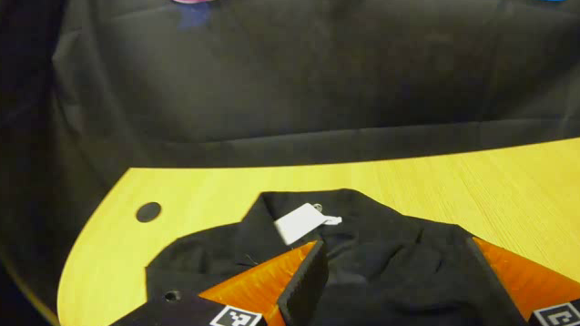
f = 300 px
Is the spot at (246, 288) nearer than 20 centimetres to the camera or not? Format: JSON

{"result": true}

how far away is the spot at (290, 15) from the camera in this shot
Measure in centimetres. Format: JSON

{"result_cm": 48.7}

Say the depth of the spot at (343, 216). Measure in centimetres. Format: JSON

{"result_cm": 36.1}

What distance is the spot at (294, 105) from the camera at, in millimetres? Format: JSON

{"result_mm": 601}

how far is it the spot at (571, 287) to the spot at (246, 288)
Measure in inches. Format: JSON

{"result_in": 5.0}

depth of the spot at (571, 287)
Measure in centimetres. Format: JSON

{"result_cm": 5.9}

